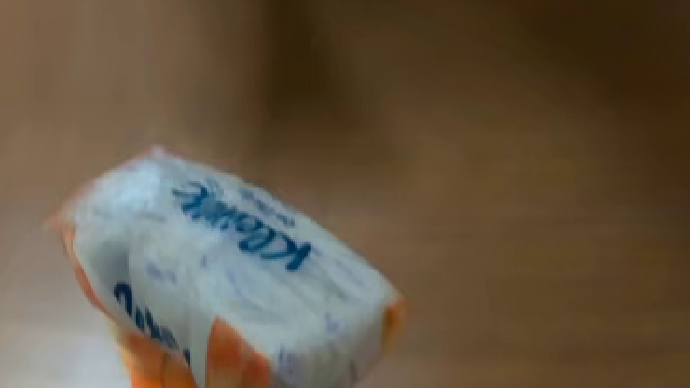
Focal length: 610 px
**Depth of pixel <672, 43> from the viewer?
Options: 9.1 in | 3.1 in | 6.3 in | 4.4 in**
9.1 in

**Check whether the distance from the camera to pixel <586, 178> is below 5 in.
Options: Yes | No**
No

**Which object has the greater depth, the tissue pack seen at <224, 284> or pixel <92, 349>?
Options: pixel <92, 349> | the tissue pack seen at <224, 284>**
pixel <92, 349>

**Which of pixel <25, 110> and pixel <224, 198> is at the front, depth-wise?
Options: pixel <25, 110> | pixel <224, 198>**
pixel <224, 198>

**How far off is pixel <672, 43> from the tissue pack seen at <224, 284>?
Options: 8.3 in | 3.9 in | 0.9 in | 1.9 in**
8.3 in

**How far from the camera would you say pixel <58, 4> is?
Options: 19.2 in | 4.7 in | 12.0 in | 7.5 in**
7.5 in

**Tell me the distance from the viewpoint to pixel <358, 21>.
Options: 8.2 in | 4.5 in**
8.2 in

